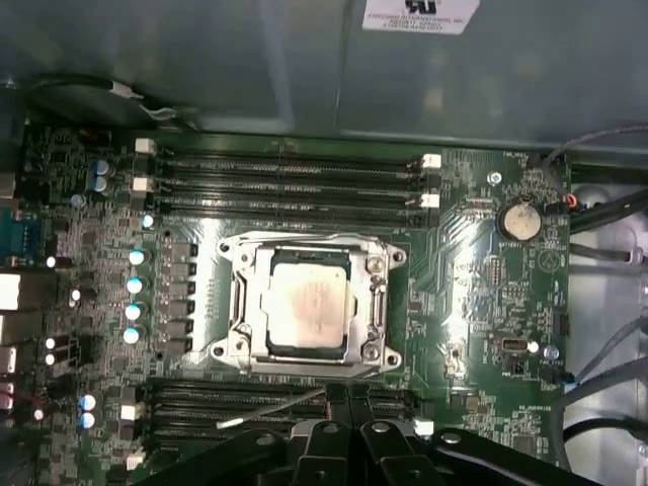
Along the camera's viewing axis, the small square silver-beige cpu located at <311, 300> is 21 cm out.
Along the camera's viewing axis, the thin silver cpu cover located at <377, 305> is 21 cm out.
Along the camera's viewing axis, the surface at <534, 421> is 22 cm out.
Along the camera's viewing axis, the surface at <49, 371> is 21 cm out.
